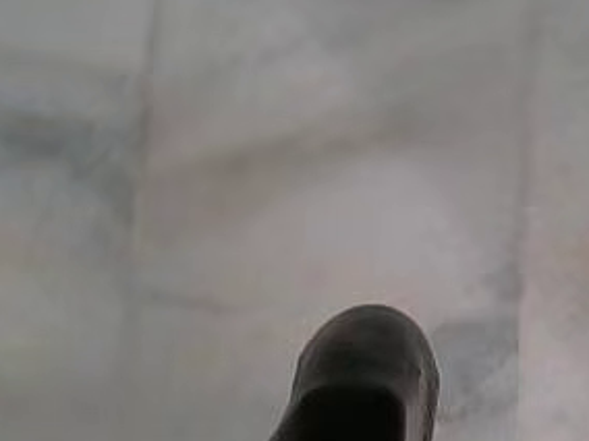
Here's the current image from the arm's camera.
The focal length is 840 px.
> What's the z-distance of the spot at pixel x=465, y=212 from the camera?
A. 0.691 metres B. 1.386 metres
A
> What's the z-distance of the spot at pixel x=251, y=336 from the camera?
A. 0.695 metres B. 0.494 metres
A
> What's the z-distance of the spot at pixel x=289, y=25 from the camera?
A. 1.117 metres B. 0.742 metres
B
> What's the z-distance of the spot at pixel x=417, y=7 from the camera?
A. 0.493 metres B. 0.730 metres
B
